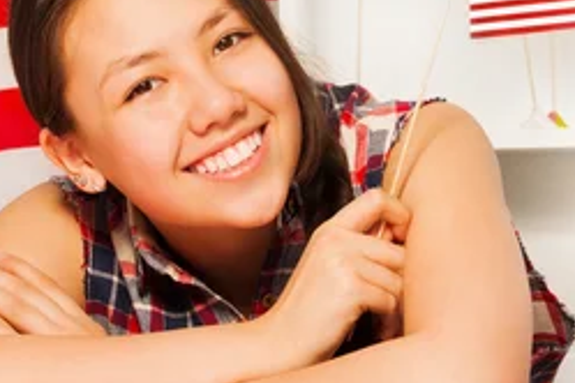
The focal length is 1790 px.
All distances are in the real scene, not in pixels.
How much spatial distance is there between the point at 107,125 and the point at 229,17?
18 cm

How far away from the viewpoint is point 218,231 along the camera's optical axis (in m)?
2.11

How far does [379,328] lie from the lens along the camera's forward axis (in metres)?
1.93

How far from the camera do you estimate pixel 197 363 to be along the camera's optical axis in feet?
5.48

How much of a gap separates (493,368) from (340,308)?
16cm

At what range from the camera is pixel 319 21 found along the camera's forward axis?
112 inches

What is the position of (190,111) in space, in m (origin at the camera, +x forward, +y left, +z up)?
(1.94, 0.10, 0.09)

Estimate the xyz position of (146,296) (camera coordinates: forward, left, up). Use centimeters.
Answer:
(210, 16, -12)

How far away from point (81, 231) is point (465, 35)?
0.94 metres

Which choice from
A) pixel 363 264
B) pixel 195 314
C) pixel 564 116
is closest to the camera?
pixel 363 264

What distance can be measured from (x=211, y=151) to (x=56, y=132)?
0.78ft

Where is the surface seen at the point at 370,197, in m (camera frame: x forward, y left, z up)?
(1.85, -0.09, -0.01)

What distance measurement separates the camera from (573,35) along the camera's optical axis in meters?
2.81

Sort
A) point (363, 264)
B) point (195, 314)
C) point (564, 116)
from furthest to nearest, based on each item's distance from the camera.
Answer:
point (564, 116), point (195, 314), point (363, 264)

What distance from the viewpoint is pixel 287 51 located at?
203 centimetres

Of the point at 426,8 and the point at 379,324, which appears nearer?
the point at 379,324

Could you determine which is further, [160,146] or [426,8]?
[426,8]

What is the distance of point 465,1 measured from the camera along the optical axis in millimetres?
2819

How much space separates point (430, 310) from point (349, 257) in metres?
0.10

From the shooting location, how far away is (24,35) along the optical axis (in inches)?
82.3

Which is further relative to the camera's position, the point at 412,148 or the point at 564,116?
the point at 564,116

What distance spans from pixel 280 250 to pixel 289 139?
0.59 feet

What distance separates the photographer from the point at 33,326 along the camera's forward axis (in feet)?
6.12
